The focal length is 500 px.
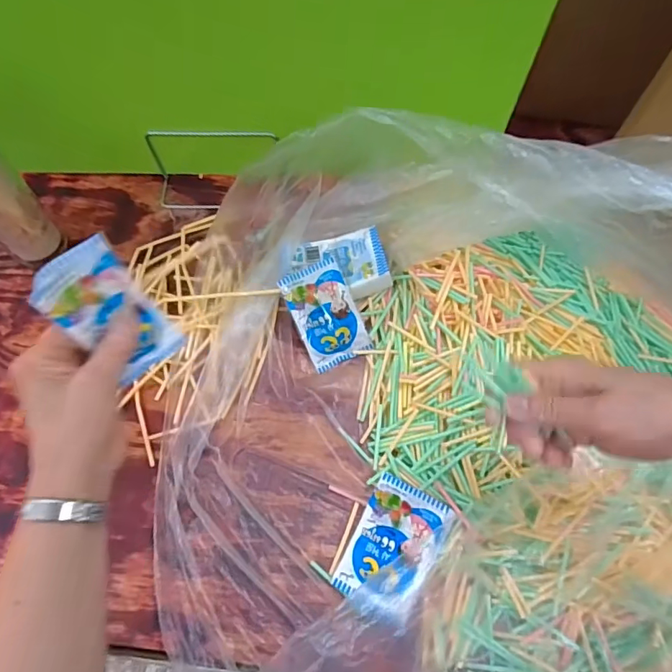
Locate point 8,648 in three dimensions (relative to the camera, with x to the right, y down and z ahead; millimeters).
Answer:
(-180, 172, 273)

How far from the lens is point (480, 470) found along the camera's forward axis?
446 millimetres

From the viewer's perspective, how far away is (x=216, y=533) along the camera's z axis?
0.439 m

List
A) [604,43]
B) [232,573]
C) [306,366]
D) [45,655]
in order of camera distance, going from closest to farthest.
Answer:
[45,655]
[232,573]
[306,366]
[604,43]

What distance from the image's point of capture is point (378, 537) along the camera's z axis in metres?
0.438

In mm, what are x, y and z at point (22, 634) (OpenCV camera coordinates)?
(-176, 167, 278)

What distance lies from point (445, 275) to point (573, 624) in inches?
12.48

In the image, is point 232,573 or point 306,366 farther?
point 306,366

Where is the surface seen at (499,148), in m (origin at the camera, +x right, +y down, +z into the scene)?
(0.121, -0.138, 0.365)

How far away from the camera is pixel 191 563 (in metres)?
0.428

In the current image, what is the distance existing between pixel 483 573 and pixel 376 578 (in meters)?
0.091

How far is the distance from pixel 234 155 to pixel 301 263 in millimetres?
187

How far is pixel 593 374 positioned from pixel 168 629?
379 millimetres

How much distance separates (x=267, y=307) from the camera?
1.615 feet

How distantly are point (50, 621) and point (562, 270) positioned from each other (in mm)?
542

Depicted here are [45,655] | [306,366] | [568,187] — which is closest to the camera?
[45,655]

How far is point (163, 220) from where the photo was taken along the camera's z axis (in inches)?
23.10

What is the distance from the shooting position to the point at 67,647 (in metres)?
0.290

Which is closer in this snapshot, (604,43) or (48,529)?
(48,529)

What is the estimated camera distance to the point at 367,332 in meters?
0.511

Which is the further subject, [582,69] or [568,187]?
[582,69]

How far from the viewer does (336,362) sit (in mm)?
511

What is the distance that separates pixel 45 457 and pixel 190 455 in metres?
0.172
